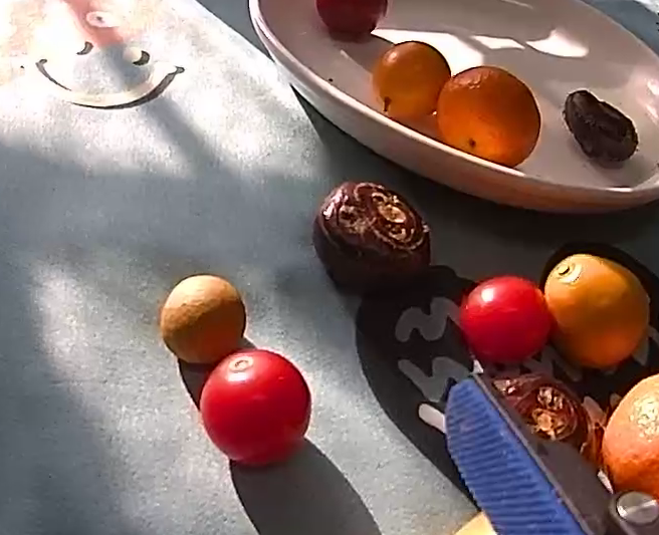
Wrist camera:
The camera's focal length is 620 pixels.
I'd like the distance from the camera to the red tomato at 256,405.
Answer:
The distance from the camera to the red tomato at 256,405 is 153 millimeters.
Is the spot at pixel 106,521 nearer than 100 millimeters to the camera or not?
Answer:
No
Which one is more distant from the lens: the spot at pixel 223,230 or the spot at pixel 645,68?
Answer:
Between the spot at pixel 223,230 and the spot at pixel 645,68, the greater distance from the camera belongs to the spot at pixel 645,68.
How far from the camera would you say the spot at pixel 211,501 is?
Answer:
In this image, the depth of the spot at pixel 211,501 is roughly 157 millimeters.
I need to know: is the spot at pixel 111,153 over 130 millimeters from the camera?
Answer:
Yes
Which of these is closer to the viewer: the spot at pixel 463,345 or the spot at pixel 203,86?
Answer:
Of the spot at pixel 463,345 and the spot at pixel 203,86, nearest the camera position is the spot at pixel 463,345.
